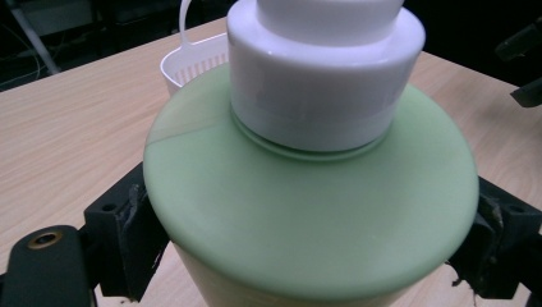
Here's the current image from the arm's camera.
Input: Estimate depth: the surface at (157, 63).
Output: About 43.8 cm from the camera.
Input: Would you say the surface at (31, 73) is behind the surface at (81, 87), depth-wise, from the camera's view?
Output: yes
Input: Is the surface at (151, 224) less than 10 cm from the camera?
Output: yes
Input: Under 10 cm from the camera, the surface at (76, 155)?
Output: no
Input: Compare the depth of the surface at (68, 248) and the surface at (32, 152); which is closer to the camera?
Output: The nearer one is the surface at (68, 248).
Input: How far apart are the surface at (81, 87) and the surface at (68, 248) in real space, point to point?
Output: About 42.1 cm, straight-line.
